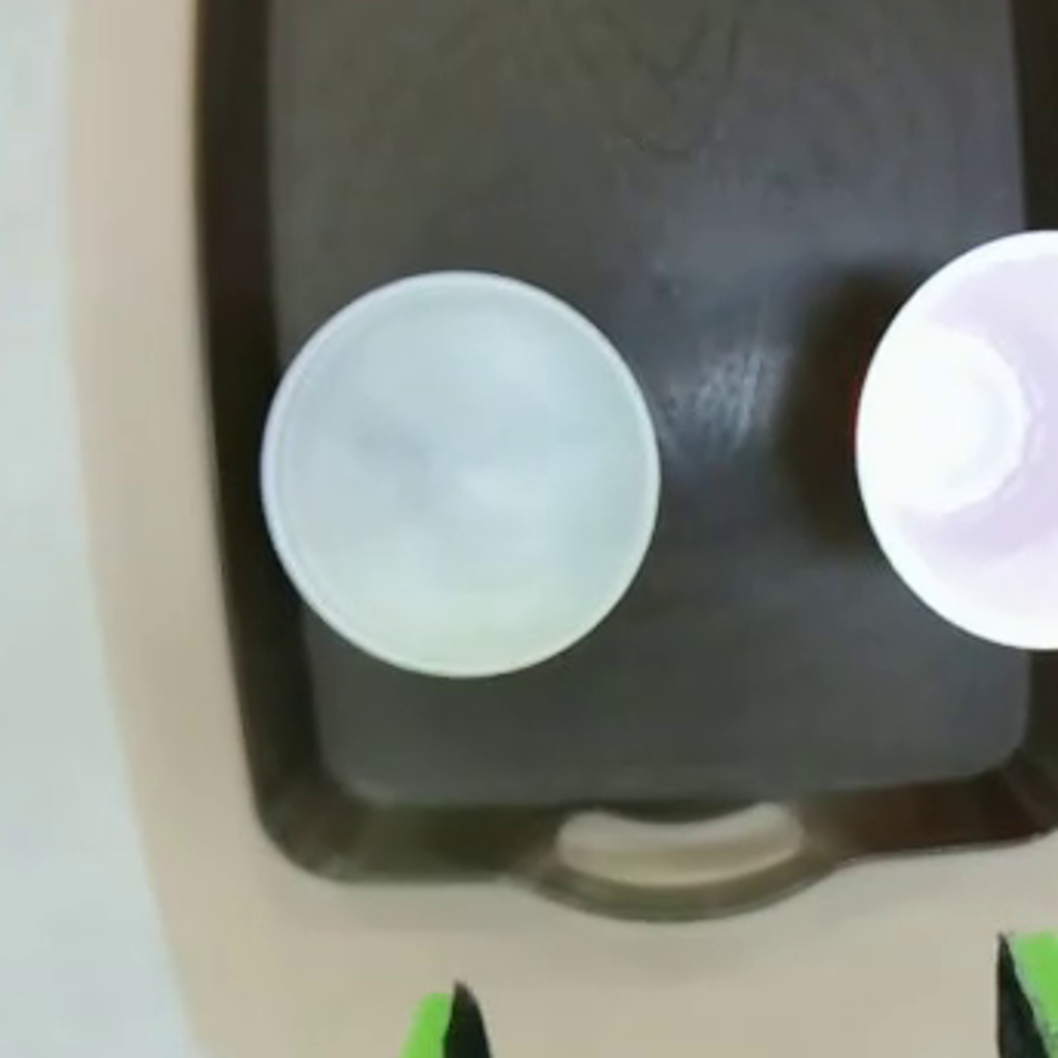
true distance the tray @ x=711, y=75 to the white bowl @ x=459, y=472: 0.152 metres
the white bowl @ x=459, y=472 real width: 0.113 metres
